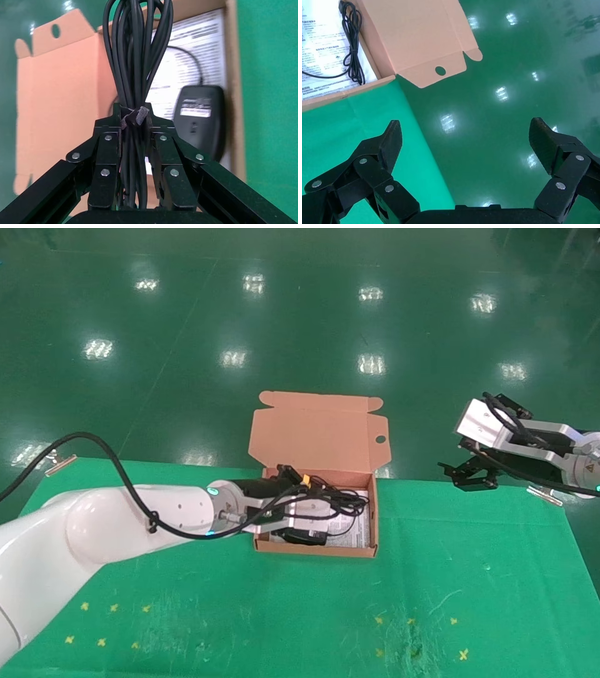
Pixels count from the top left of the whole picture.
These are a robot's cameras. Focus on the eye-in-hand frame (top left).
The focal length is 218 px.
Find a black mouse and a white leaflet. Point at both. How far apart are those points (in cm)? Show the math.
Black mouse: pixel (200, 119), depth: about 22.6 cm
White leaflet: pixel (204, 39), depth: about 24.8 cm
Gap across the image: about 9.2 cm
Depth gap = 24.8 - 22.6 = 2.2 cm
Total distance = sqrt(gap across the image^2 + depth gap^2) = sqrt(9.2^2 + 2.2^2) = 9.5 cm
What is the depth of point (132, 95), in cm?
15.3
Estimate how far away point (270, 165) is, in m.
0.211
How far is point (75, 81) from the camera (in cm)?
32.7
